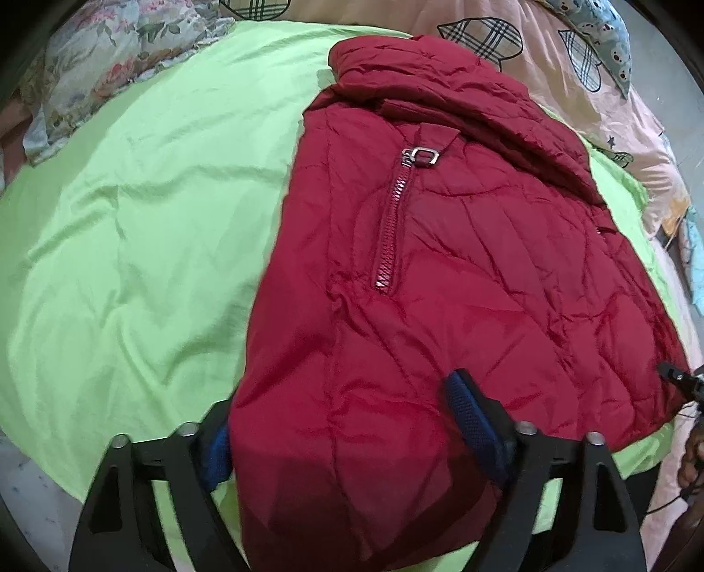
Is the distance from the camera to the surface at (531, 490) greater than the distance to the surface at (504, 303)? No
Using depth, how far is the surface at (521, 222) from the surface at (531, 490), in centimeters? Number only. 23.6
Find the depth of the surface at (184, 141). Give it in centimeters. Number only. 20.7
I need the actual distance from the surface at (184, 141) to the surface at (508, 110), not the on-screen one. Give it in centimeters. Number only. 37.3
